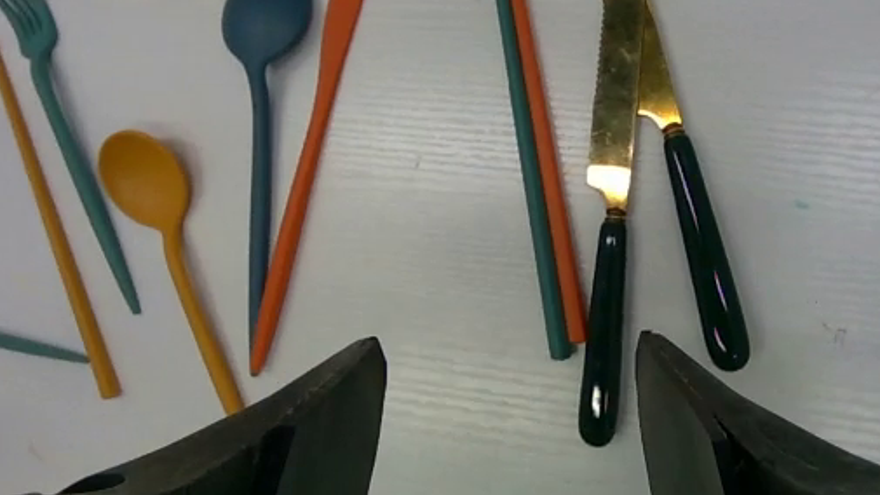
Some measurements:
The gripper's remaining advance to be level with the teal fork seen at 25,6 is 22 centimetres.
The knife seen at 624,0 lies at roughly 23 centimetres from the camera.
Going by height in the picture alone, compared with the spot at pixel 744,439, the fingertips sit higher.
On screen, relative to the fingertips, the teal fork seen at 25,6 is higher.
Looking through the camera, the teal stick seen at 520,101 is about 25 centimetres away.
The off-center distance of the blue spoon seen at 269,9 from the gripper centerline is 10 centimetres left.
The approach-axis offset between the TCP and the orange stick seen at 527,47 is 14 centimetres.
